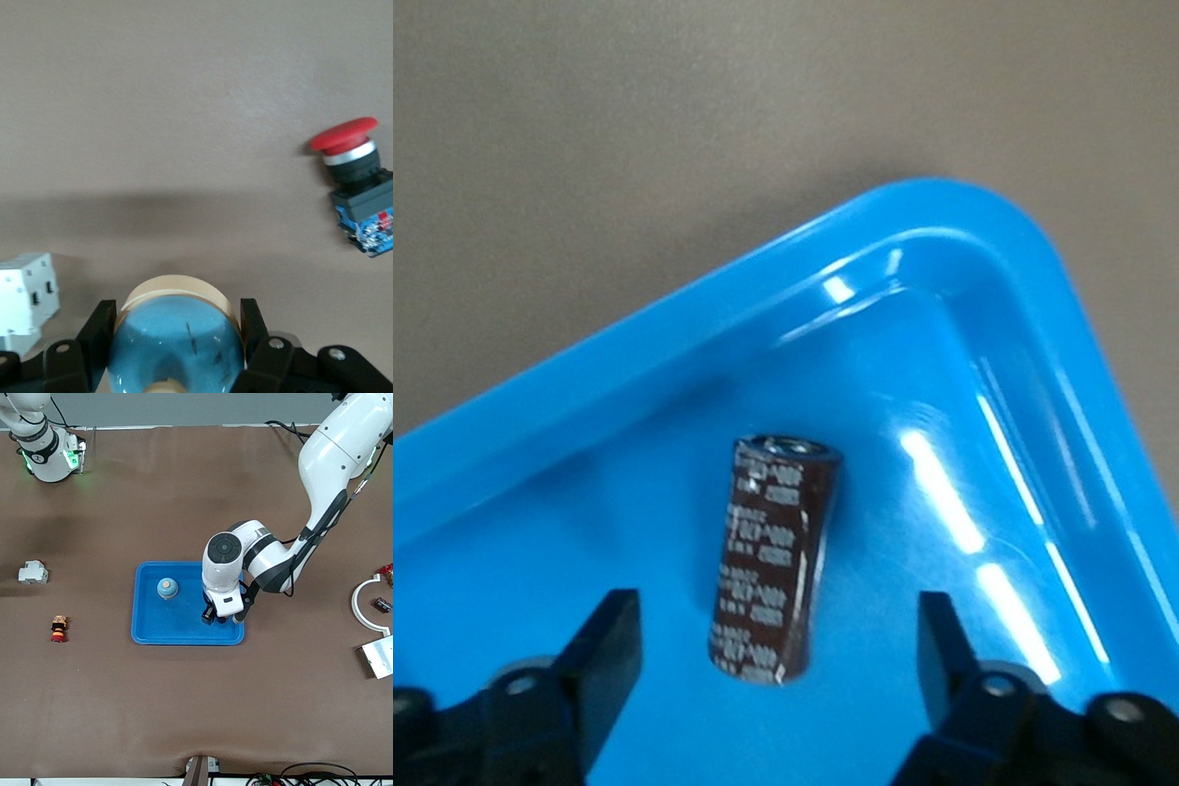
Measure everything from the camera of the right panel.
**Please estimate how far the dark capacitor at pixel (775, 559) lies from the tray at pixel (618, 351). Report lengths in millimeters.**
63 millimeters.

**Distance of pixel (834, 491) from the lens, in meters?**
0.164 meters.

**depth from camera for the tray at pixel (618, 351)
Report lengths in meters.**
0.151 meters.

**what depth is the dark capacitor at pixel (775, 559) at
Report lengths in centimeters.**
15.8 centimeters.

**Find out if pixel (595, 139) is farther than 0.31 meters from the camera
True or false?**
False.

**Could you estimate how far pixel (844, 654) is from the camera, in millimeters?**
192 millimeters.

